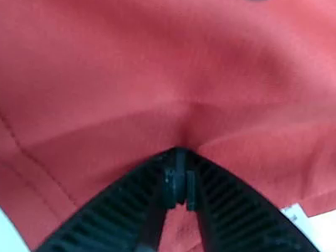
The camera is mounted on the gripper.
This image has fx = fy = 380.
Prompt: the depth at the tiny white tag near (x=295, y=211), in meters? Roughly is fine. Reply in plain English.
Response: From the lens, the tiny white tag near (x=295, y=211) is about 0.15 m away.

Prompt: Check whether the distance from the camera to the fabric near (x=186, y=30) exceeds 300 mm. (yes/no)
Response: No.

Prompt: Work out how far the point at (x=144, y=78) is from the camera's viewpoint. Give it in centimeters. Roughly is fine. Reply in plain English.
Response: The point at (x=144, y=78) is at a depth of 12 cm.

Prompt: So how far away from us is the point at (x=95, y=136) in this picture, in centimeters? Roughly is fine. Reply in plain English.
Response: The distance between the lens and the point at (x=95, y=136) is 13 cm.

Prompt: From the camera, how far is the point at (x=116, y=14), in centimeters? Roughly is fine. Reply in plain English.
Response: The point at (x=116, y=14) lies at roughly 11 cm from the camera.

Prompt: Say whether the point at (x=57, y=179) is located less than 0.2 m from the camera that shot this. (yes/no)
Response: Yes.

